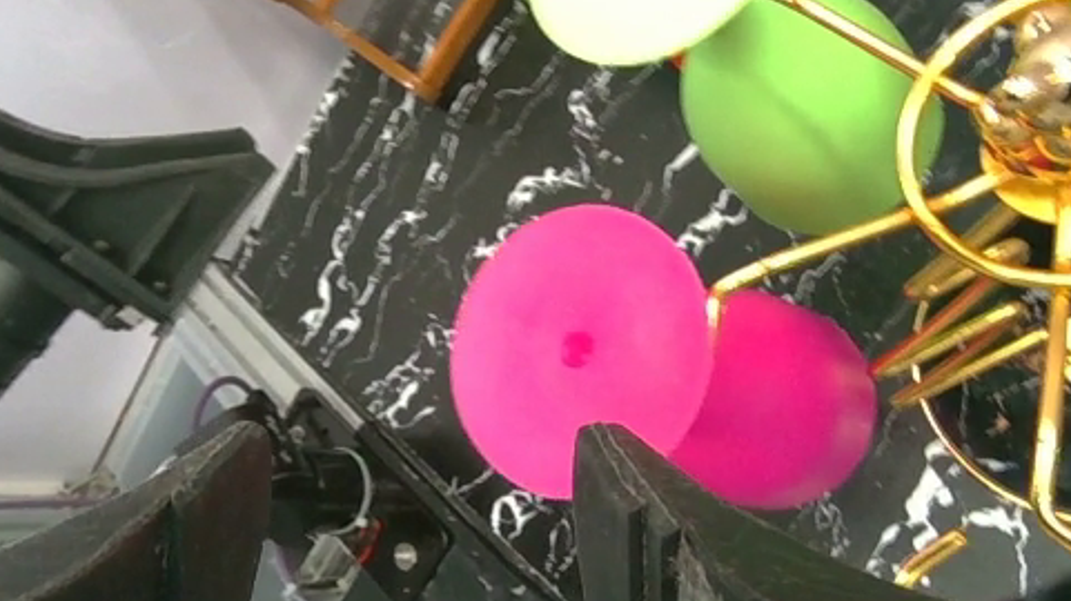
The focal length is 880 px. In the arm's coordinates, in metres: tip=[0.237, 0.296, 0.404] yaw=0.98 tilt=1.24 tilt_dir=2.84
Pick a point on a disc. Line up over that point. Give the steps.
Disc: pixel (584, 330)
Going straight down, the gripper lands at: (820, 507)
Gap right in the image ≈ -0.013 m
Gap up in the image ≈ 0.038 m
Image right, in the arm's axes = (cos(yaw), sin(yaw)) = (cos(0.98), sin(0.98)) = (0.557, 0.830)
Image up, in the arm's axes = (-sin(yaw), cos(yaw)) = (-0.830, 0.557)
Move = gap right · image right + gap up · image up = -0.013 · (0.557, 0.830) + 0.038 · (-0.830, 0.557) = (-0.039, 0.010) m
Goal = tip + move = (0.237, 0.296) + (-0.039, 0.010) = (0.198, 0.306) m
Length of the move = √((-0.039)² + 0.010²) = 0.040 m
Lined up before moving (within 0.02 m)? 0.040 ≥ 0.02, so no
